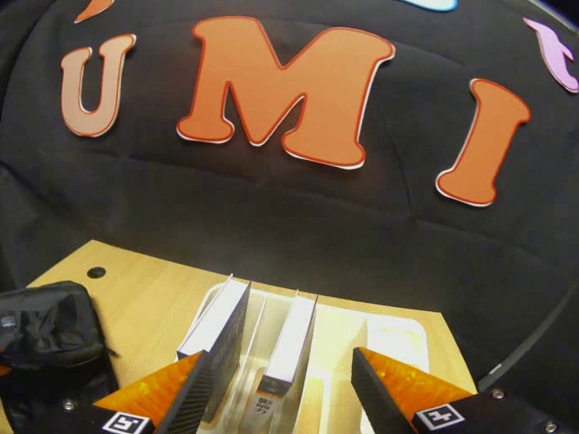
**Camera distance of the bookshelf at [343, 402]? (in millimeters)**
Roughly 311 millimeters from the viewpoint.

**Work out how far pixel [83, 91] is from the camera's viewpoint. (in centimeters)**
The depth is 43.9 centimeters.

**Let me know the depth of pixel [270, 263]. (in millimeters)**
Maybe 626 millimeters.

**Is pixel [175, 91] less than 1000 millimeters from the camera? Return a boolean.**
True

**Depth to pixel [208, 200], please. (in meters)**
It's 0.559 meters away.

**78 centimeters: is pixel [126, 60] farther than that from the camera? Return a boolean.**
False

